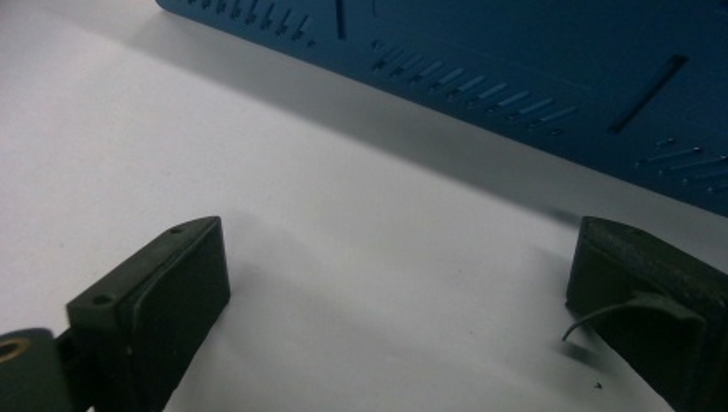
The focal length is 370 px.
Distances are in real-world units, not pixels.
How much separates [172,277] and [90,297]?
1.2 centimetres

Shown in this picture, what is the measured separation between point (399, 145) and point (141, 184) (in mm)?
79

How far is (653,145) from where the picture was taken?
97 mm

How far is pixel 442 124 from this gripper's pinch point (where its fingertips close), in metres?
0.040

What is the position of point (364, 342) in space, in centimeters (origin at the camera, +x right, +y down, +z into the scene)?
(0.1, 3.4, 9.3)

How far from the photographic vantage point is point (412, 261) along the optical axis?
0.333 feet

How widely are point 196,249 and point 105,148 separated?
0.071 metres

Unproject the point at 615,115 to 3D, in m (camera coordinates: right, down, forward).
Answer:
(0.065, -0.024, 0.096)

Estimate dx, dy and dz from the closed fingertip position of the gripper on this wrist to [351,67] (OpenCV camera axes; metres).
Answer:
(-0.013, -0.055, 0.013)

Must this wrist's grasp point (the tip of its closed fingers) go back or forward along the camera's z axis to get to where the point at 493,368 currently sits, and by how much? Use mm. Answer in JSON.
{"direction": "back", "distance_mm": 22}

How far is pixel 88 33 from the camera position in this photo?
5.56 inches

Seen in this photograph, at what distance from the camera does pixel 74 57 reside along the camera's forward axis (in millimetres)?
135

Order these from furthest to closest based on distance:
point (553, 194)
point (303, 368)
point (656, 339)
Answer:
point (553, 194), point (303, 368), point (656, 339)

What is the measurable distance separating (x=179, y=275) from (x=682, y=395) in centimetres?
8.9

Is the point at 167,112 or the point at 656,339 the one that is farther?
the point at 167,112

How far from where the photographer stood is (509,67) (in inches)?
3.87

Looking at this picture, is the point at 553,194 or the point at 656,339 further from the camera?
the point at 553,194

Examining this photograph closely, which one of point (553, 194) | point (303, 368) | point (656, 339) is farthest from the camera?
point (553, 194)

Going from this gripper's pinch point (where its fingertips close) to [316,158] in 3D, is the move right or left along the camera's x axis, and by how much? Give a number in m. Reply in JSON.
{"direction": "left", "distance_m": 0.023}

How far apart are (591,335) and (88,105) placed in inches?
6.42

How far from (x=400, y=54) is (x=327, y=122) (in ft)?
0.102

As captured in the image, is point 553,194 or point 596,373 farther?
point 553,194

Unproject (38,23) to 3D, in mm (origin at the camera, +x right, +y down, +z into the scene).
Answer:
(-125, -71, 144)

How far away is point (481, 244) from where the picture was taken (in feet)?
0.340

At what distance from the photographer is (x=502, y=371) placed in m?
0.090

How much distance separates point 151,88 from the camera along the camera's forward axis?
0.421 feet

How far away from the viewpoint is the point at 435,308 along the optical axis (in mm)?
96
